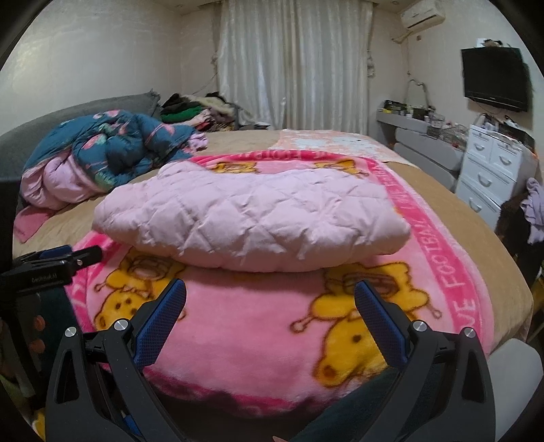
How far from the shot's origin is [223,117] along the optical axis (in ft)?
7.668

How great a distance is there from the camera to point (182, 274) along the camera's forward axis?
33.4cm

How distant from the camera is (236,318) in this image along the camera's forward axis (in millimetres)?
265

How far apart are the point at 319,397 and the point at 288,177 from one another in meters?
0.372

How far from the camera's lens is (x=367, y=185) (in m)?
0.340

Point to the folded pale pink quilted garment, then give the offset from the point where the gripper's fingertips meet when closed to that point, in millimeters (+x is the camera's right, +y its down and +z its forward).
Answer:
(252, 221), offset (-28, -39, 173)

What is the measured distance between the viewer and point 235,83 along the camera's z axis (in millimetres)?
2451

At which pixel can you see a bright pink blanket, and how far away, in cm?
[245, 340], 23.6 cm

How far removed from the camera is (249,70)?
2.350 meters

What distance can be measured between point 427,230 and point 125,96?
2.533 meters

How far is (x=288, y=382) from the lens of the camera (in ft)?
0.631

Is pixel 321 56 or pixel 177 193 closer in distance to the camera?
pixel 177 193

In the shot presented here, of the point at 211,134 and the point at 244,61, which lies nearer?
the point at 211,134

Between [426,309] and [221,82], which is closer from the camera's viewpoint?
[426,309]

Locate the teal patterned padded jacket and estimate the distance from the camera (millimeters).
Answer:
(116, 150), 769 millimeters

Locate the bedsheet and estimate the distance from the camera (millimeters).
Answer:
(442, 197), 553 millimeters

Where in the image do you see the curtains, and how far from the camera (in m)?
(296,61), 2.180 m

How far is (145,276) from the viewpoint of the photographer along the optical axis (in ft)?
1.062

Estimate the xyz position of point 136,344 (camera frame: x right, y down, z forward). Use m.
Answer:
(-0.054, 0.049, 0.060)

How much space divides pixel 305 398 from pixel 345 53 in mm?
3309

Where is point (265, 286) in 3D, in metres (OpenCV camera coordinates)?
(-0.008, 0.096, 0.310)

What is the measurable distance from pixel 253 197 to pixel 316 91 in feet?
9.212
